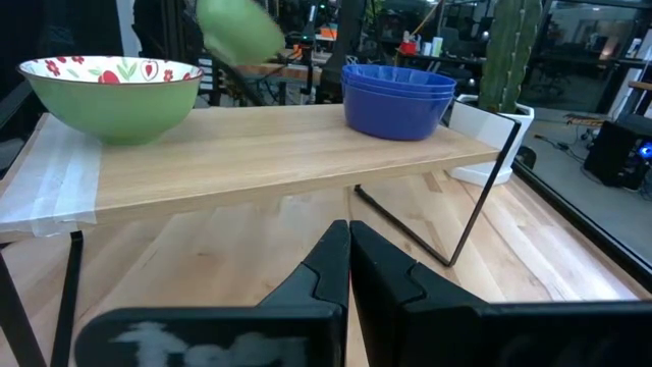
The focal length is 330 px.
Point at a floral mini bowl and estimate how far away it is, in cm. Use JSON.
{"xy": [120, 98], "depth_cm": 21.3}
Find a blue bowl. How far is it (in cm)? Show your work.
Location: (392, 117)
Opposite edges: (344, 109), (439, 119)
Size in the image = sqrt((439 - 344)^2 + (119 - 109)^2) = 96 px
Physical size ≈ 9.4 cm
Depth = focal length * physical size / size in the image = 330 * 9.4 / 96 = 32.3 cm
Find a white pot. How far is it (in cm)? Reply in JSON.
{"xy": [479, 123], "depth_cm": 56.1}
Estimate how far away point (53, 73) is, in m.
0.245
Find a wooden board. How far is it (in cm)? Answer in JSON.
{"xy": [209, 258], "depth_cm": 36.3}
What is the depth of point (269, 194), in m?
0.224
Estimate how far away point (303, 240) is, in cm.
40.8
